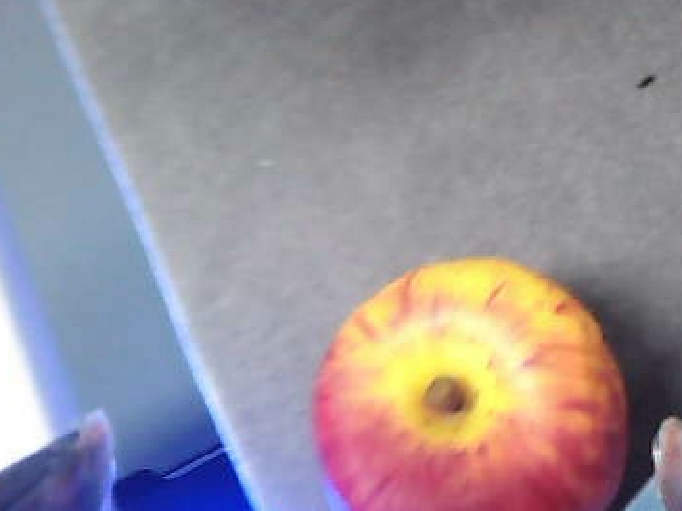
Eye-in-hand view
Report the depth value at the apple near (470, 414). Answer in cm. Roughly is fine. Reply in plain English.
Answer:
It's roughly 18 cm from the lens.
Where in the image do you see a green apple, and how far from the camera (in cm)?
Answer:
I don't see the green apple anywhere in the frame.
